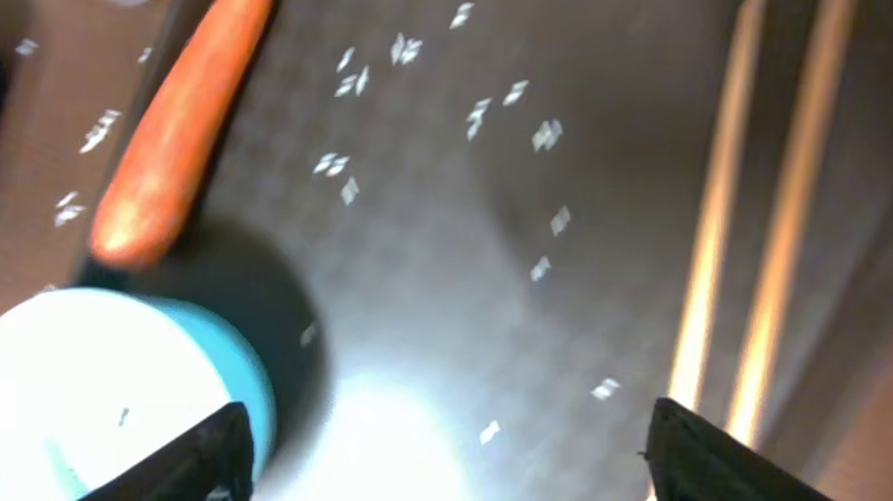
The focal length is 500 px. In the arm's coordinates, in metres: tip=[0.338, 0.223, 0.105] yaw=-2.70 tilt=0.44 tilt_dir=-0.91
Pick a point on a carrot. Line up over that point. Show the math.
Carrot: pixel (143, 209)
Spot straight below the gripper: (484, 346)
Offset right in the image ≈ -0.131 m
Offset up in the image ≈ 0.054 m
Image right, in the arm's axes = (cos(yaw), sin(yaw)) = (cos(-2.70), sin(-2.70)) = (-0.904, -0.427)
Image up, in the arm's axes = (-sin(yaw), cos(yaw)) = (0.427, -0.904)
Move = offset right * image right + offset up * image up = -0.131 * (-0.904, -0.427) + 0.054 * (0.427, -0.904) = (0.141, 0.007) m
Goal = tip + move = (0.338, 0.223) + (0.141, 0.007) = (0.479, 0.230) m
Distance to move = sqrt(0.141^2 + 0.007^2) = 0.141 m
Lined up to begin with (within 0.02 m)? 0.141 >= 0.02, so no
